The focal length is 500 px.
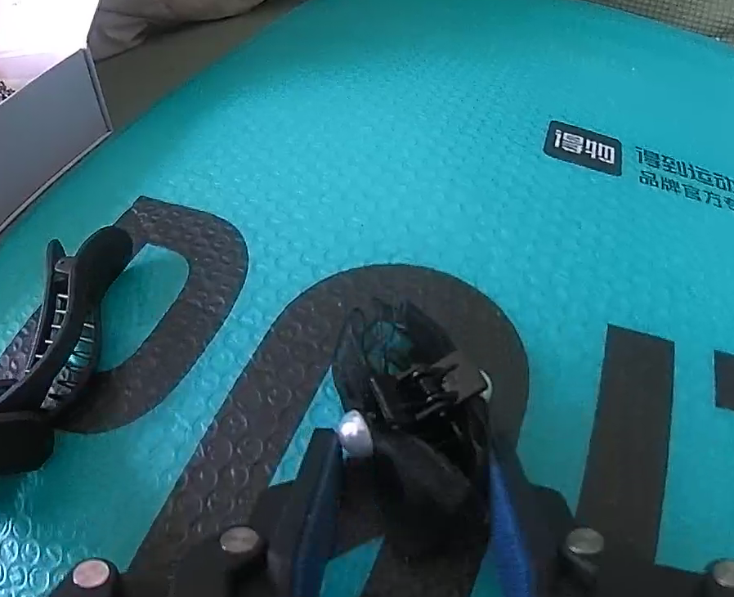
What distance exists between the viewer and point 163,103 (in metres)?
0.267

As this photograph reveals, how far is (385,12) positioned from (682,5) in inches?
13.62

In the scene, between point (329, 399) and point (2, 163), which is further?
point (2, 163)

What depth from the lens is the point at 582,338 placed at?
147 mm

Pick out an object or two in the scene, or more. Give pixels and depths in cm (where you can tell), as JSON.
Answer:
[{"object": "black mesh bow hair clip", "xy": [418, 442]}, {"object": "small pearl", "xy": [354, 431], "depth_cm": 11.3}]

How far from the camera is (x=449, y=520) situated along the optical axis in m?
0.104

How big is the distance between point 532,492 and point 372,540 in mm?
43

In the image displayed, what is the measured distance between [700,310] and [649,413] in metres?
0.052

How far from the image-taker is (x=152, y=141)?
0.782 ft

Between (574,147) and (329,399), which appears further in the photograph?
(574,147)

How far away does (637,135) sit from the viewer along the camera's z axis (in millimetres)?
228

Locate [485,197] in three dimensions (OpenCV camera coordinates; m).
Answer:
(0.047, -0.040, 0.194)

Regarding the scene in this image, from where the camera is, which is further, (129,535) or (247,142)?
(247,142)

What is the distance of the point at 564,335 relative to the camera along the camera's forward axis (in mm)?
149

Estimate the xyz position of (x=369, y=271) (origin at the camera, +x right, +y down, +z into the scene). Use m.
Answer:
(0.001, -0.009, 0.171)

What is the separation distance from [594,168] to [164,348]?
7.58 inches

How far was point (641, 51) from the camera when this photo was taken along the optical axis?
0.311 meters

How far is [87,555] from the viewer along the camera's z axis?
109mm
